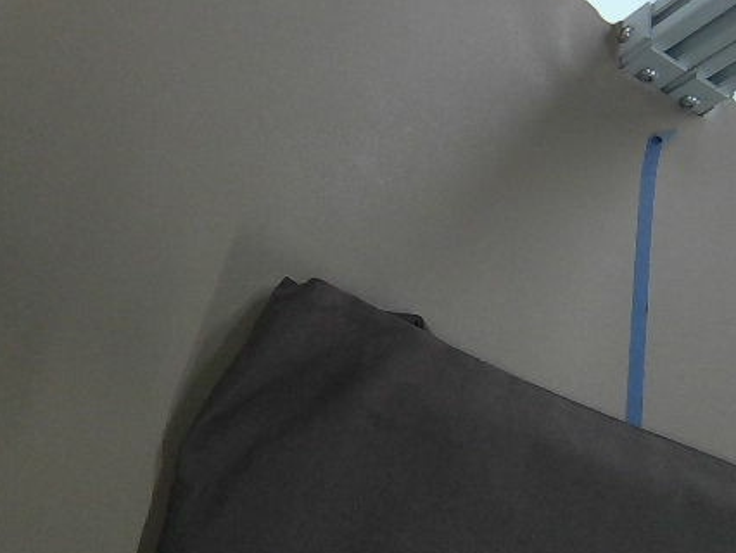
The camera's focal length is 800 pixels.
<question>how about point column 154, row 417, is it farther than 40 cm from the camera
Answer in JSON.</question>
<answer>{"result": false}</answer>
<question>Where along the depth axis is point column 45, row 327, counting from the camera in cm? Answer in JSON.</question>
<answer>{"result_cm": 26.1}</answer>
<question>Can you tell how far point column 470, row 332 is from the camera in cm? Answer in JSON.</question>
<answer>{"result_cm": 34.1}</answer>
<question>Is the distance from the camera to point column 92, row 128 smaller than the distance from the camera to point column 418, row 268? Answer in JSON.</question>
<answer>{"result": true}</answer>
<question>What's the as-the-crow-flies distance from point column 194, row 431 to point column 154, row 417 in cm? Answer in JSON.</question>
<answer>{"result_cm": 1.4}</answer>
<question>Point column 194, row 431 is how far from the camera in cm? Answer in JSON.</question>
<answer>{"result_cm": 27.2}</answer>
